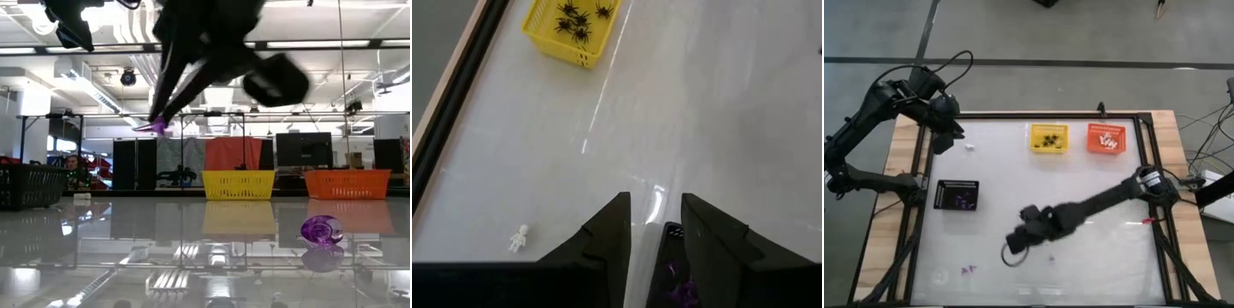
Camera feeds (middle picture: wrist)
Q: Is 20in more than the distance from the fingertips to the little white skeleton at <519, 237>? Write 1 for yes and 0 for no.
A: 1
